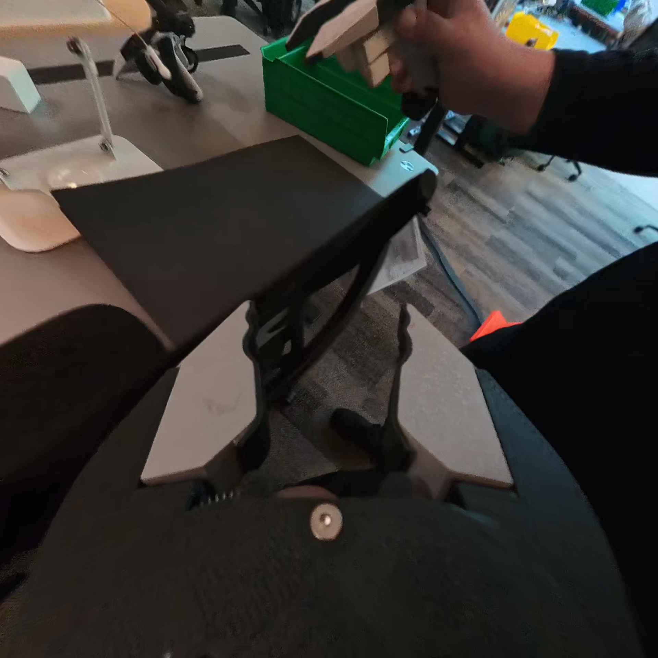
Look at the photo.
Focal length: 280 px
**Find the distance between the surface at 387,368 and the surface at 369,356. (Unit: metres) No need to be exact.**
That's roughly 0.1 m.

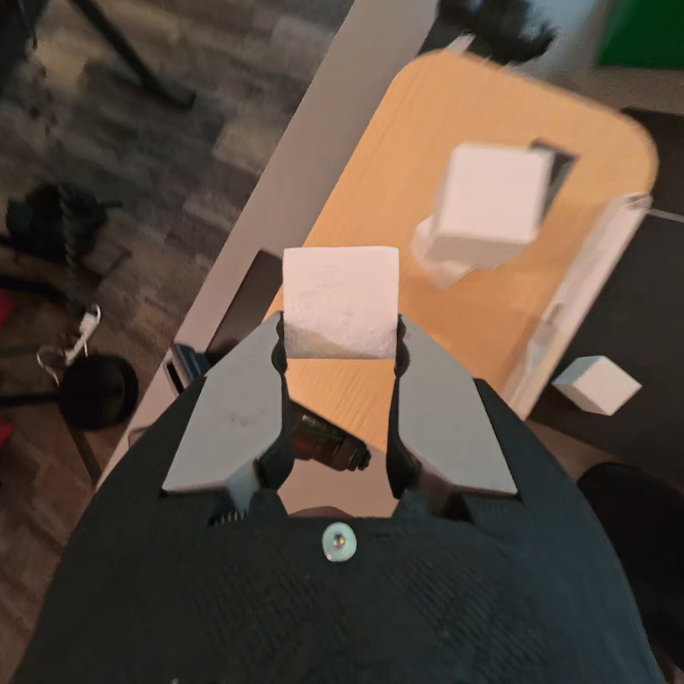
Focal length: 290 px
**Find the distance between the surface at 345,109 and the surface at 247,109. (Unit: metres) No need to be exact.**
That's roughly 1.3 m.

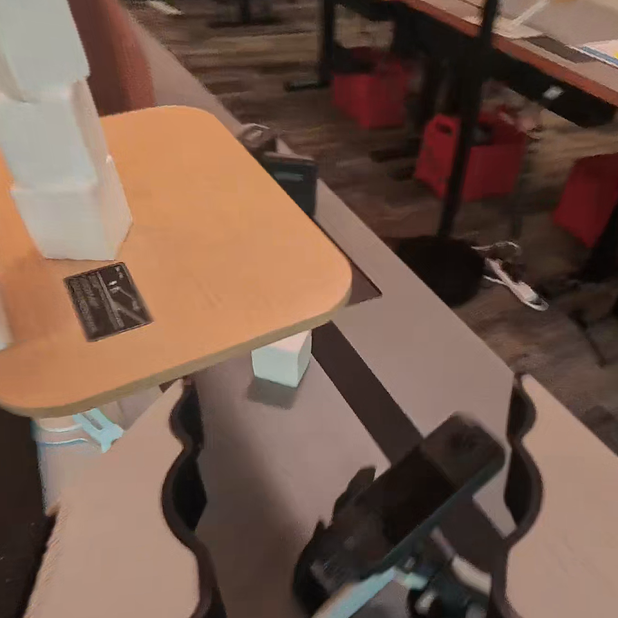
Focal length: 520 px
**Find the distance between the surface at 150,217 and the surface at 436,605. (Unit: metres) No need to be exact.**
That's roughly 0.4 m.

